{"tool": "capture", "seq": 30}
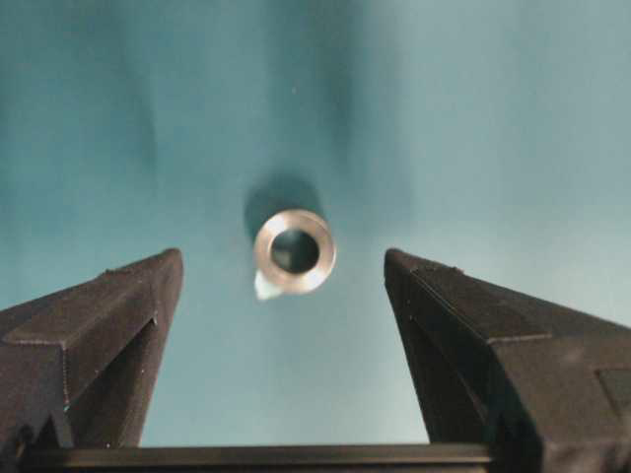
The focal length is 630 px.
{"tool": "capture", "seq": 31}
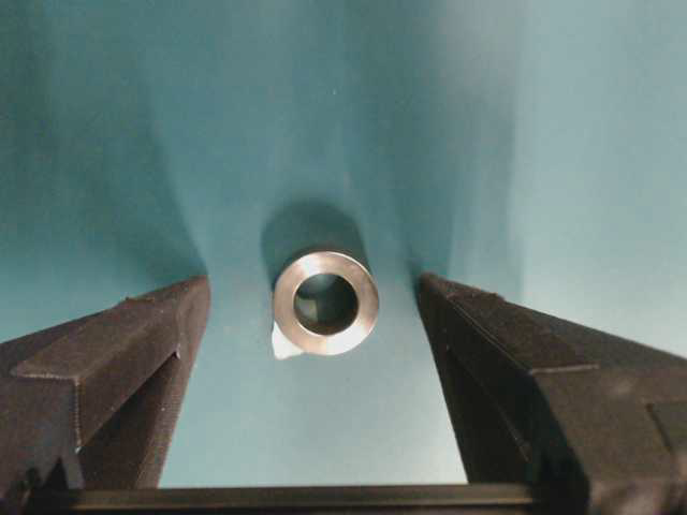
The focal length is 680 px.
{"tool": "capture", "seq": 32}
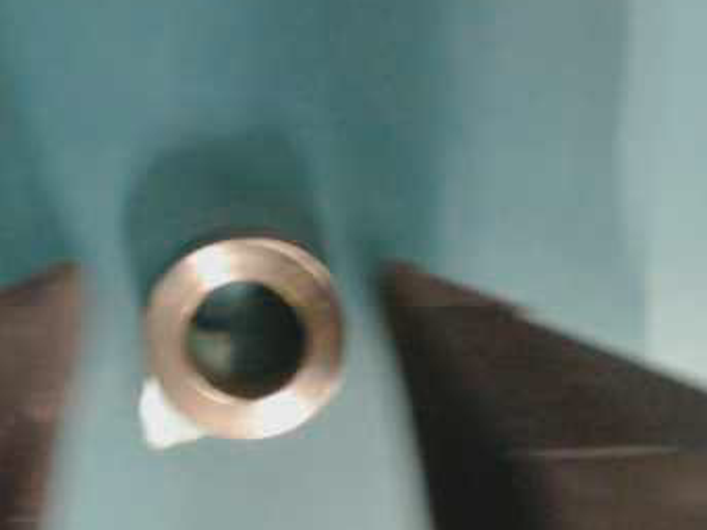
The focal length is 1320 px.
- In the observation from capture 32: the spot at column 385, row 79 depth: 155 mm
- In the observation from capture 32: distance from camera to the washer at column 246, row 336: 163 mm
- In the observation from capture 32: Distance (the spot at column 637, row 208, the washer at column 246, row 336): 50 mm
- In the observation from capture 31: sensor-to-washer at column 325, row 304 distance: 163 mm
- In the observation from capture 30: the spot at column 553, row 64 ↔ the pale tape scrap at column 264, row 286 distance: 107 mm
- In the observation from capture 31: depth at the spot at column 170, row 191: 155 mm
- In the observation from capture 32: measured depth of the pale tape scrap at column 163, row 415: 164 mm
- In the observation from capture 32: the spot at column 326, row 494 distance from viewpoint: 167 mm
